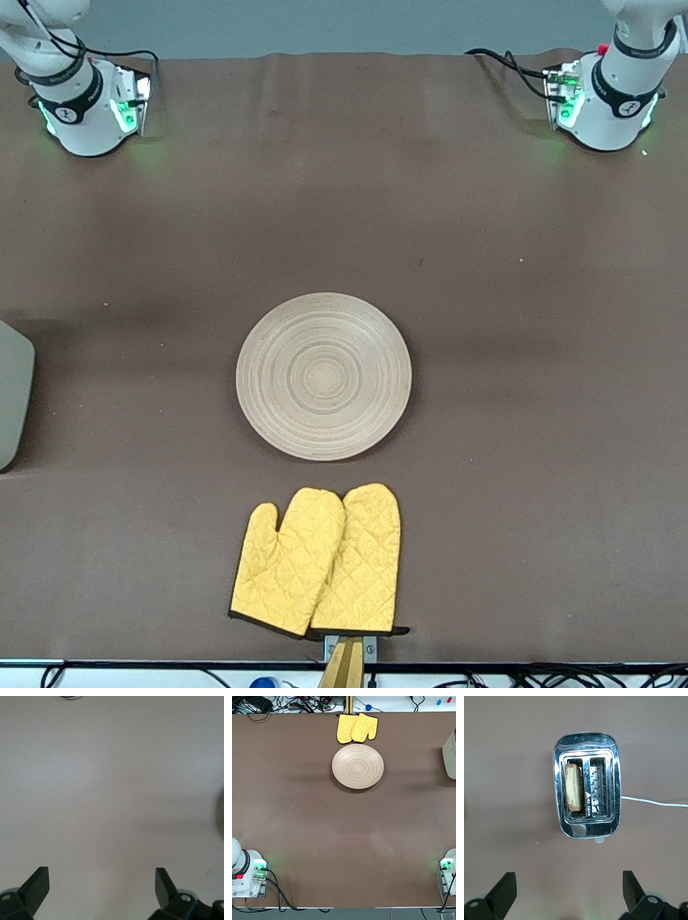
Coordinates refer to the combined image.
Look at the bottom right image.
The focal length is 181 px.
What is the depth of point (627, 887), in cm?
13.3
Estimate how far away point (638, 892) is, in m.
0.114
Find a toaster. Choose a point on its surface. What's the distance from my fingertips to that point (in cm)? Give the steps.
Where the fingertips would meet: at (569, 874), depth ≈ 16.4 cm
Toaster: at (587, 742), depth ≈ 40.1 cm
Ahead = object depth - fingertip depth = 40.1 - 16.4 = 23.7 cm
Right of the fingertips ≈ 2.3 cm
Down from the fingertips ≈ -20.7 cm
Straight-line distance = √(ahead² + right² + down²) = √(23.7² + 2.3² + (-20.7)²) = 31.6 cm
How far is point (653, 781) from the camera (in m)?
0.593
